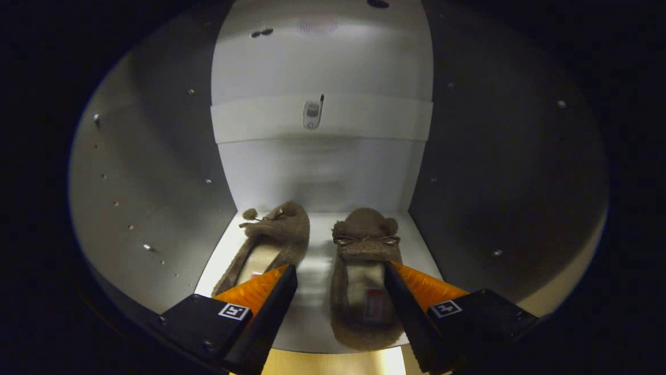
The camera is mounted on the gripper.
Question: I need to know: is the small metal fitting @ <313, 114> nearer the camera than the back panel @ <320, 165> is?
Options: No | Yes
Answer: Yes

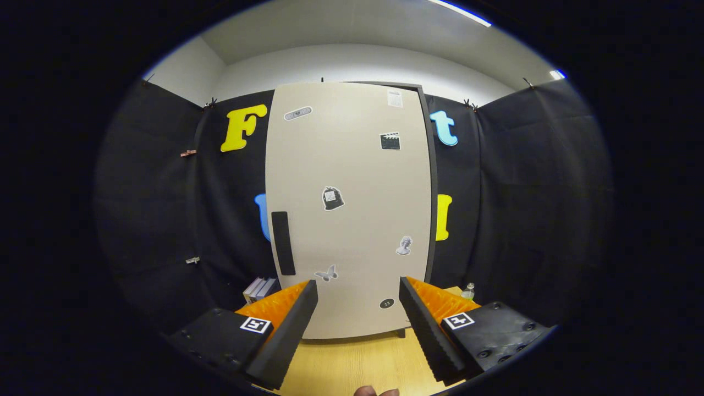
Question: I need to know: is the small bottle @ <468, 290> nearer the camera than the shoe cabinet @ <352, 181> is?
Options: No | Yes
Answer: No

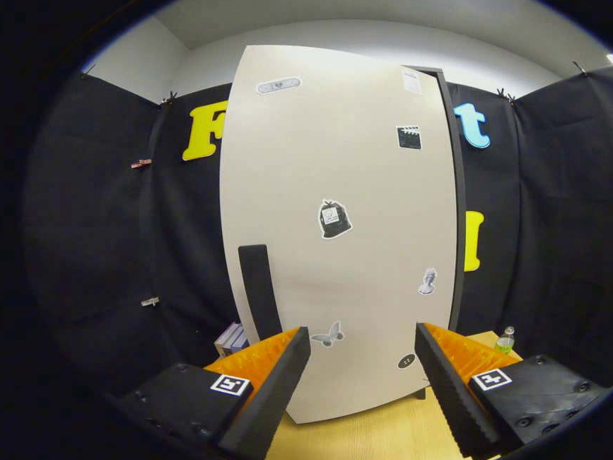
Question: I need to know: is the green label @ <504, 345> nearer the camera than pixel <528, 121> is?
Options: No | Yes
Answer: Yes

